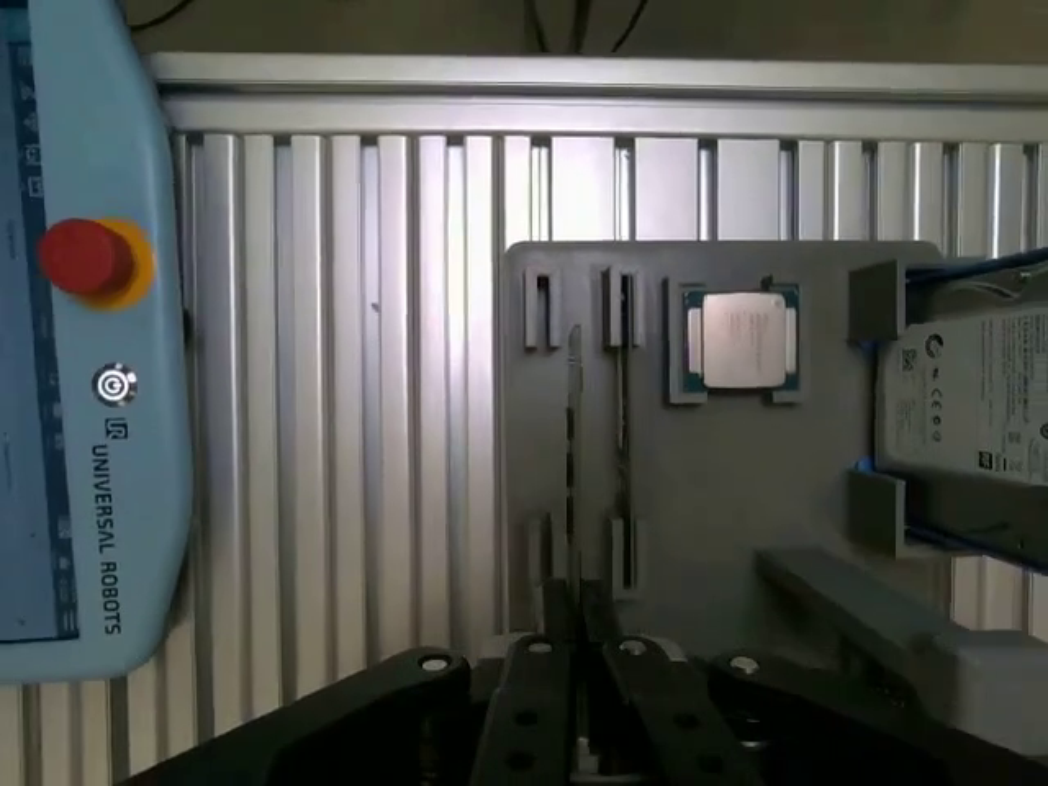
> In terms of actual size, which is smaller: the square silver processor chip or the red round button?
red round button
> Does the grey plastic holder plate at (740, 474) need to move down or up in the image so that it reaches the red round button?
up
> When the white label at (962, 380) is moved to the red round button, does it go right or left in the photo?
left
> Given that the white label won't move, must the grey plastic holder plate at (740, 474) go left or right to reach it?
right
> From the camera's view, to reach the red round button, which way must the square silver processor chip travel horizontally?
left
